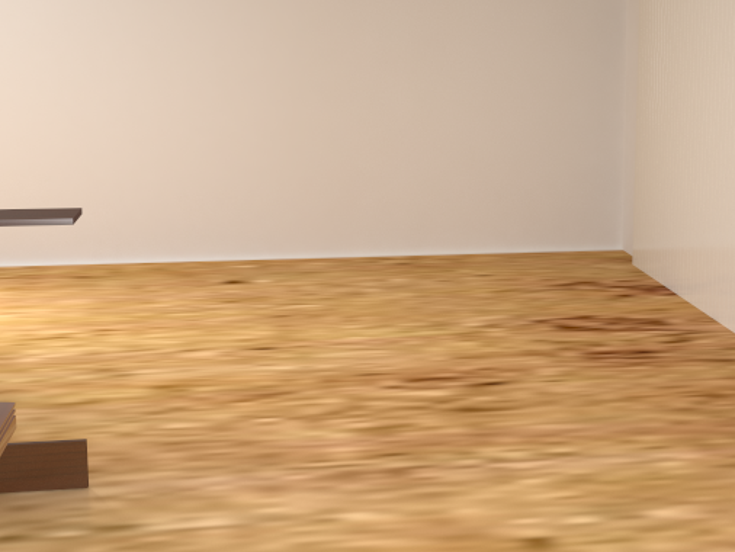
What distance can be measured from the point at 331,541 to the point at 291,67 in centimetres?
412

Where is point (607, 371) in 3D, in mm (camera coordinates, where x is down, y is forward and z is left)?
(372, 4961, -937)

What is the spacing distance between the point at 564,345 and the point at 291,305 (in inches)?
56.3

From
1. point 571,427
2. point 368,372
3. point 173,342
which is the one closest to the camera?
point 571,427

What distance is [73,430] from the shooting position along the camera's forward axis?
14.4 feet

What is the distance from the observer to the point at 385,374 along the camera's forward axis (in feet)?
16.4

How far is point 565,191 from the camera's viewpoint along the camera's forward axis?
24.3 feet

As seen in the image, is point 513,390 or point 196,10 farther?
point 196,10

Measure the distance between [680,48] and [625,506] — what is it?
314 cm

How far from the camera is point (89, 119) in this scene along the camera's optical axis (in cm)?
709

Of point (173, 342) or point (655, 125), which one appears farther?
point (655, 125)

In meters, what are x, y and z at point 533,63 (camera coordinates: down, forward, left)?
(-1.21, 7.23, -0.95)

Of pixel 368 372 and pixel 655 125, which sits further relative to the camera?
pixel 655 125

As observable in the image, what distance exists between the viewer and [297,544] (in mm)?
3441

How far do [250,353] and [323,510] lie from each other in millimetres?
1730

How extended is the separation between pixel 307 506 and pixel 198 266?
140 inches

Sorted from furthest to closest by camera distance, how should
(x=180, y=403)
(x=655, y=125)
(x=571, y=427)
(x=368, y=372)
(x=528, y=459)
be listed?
1. (x=655, y=125)
2. (x=368, y=372)
3. (x=180, y=403)
4. (x=571, y=427)
5. (x=528, y=459)

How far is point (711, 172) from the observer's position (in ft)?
18.8

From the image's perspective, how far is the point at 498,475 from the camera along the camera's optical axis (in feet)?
12.7

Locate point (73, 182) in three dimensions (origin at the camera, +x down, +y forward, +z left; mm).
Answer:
(-512, 7146, 1578)

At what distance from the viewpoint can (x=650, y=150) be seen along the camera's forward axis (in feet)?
21.8

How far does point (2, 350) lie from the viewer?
5.43m

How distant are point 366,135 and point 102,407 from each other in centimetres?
301
